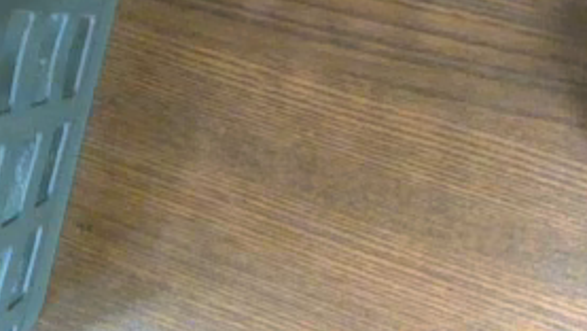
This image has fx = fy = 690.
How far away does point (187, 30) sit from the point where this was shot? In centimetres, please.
~26.4 centimetres
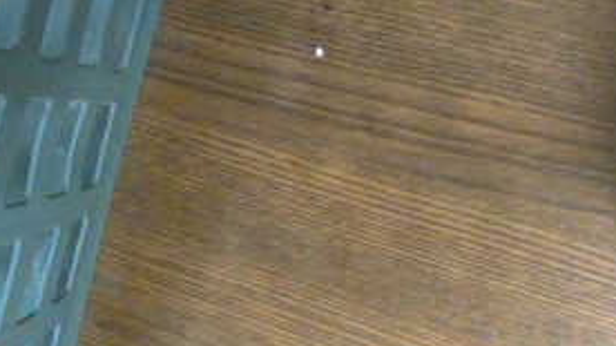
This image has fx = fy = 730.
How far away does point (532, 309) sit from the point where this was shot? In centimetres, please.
~24.7 centimetres
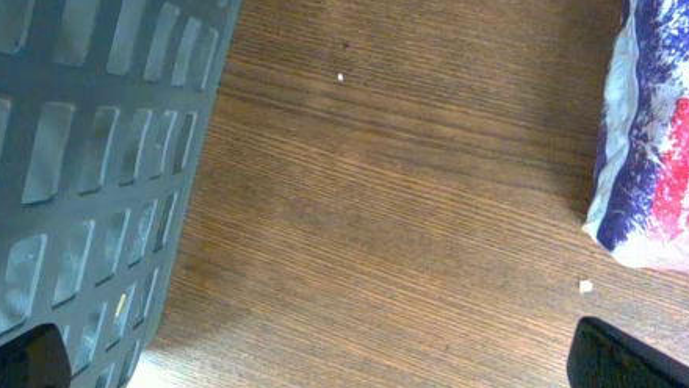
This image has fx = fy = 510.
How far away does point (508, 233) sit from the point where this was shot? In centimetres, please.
~24.9 centimetres
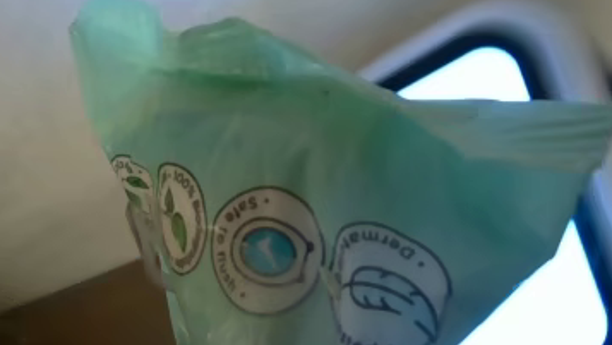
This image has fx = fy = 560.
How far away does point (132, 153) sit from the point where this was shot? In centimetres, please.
~7.8 centimetres
